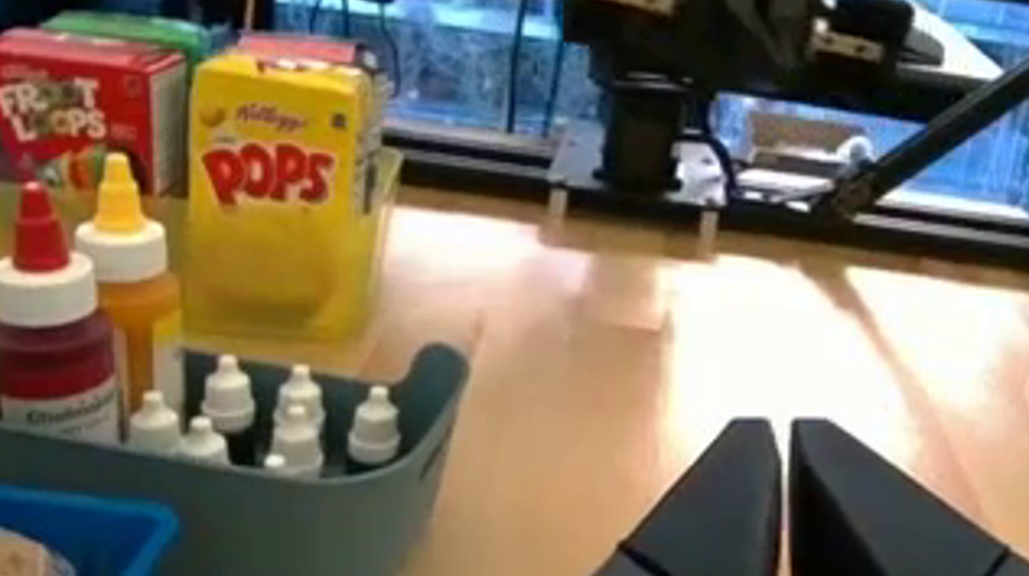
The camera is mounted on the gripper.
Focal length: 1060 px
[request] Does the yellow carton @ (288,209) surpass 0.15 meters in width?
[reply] No
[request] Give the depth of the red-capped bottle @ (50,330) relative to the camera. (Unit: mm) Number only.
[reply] 314
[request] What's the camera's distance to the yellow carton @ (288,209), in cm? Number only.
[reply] 49.1
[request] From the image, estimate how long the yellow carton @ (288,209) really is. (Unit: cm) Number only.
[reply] 13.1
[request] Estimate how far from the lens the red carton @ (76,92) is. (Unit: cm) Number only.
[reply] 45.8
